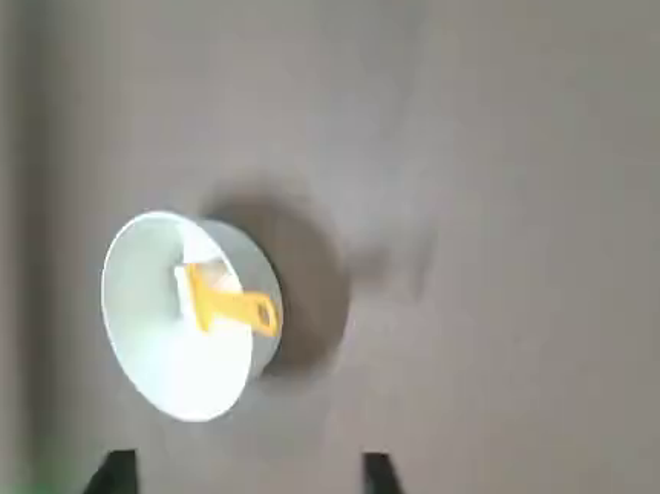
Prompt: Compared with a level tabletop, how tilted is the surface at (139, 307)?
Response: 63°

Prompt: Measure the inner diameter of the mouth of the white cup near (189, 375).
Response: 11 centimetres

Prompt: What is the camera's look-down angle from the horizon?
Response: 57°

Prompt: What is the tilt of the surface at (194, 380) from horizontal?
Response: 50°

